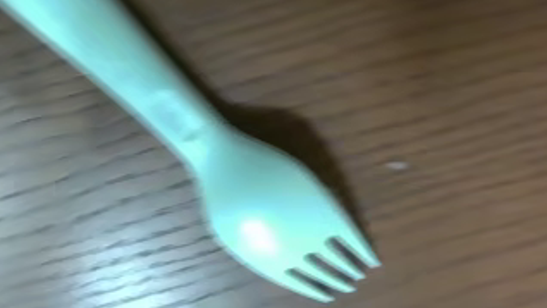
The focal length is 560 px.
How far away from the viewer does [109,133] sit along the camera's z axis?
0.123 metres

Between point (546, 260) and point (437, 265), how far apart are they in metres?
0.030

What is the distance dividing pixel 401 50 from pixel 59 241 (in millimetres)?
92

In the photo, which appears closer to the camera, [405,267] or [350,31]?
[350,31]

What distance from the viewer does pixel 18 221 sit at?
128 millimetres

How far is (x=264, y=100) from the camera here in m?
0.127

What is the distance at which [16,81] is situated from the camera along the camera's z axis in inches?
4.53

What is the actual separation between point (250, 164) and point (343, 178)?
2.7 cm

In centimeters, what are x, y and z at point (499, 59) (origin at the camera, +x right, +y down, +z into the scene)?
(5.0, -2.1, 13.3)

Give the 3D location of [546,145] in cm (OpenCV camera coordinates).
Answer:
(6.5, -0.2, 14.4)

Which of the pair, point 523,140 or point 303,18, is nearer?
point 303,18

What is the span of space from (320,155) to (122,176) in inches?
1.85

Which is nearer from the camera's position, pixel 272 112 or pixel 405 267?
pixel 272 112

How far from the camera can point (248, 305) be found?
0.489 feet

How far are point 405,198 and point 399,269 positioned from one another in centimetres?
2.1

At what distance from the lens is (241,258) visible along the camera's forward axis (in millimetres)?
129

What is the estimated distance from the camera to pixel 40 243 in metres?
0.131

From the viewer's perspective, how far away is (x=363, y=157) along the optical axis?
0.450 ft

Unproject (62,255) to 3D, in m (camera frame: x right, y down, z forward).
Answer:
(-0.053, 0.025, 0.134)

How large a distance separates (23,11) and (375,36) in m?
0.074

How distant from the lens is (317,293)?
0.147 metres
